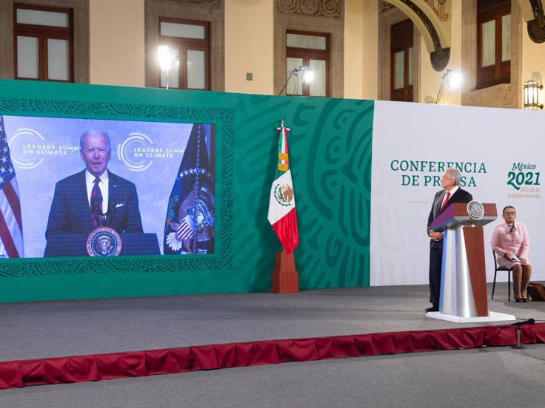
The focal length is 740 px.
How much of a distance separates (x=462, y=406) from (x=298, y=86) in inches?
426

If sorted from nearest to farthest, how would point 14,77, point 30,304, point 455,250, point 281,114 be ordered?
point 455,250 < point 30,304 < point 281,114 < point 14,77

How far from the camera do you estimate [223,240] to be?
8495mm

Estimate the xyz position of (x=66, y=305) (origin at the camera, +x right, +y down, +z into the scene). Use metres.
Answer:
(-2.04, 1.01, 7.35)

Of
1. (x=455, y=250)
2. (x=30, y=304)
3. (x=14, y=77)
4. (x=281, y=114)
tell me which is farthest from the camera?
(x=14, y=77)

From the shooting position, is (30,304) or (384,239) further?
(384,239)

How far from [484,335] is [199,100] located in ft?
14.0

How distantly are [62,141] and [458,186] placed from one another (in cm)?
413

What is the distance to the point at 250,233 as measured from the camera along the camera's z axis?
8.62 metres

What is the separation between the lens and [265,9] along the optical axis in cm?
1388

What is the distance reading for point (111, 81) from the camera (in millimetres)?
12848

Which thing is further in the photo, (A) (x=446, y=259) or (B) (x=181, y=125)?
(B) (x=181, y=125)

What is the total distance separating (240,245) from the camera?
8.57 m

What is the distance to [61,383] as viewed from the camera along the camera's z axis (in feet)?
15.0

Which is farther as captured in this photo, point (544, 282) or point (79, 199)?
point (544, 282)

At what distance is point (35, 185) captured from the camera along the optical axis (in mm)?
7781

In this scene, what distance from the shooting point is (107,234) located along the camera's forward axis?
26.4 feet

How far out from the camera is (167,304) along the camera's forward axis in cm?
743

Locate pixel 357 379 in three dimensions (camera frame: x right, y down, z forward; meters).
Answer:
(0.53, 1.09, 4.58)

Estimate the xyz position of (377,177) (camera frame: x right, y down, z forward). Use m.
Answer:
(1.30, -0.33, 9.17)

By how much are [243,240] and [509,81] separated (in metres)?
5.32

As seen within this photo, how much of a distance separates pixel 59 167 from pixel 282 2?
748 cm

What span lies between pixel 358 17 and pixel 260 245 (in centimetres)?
757
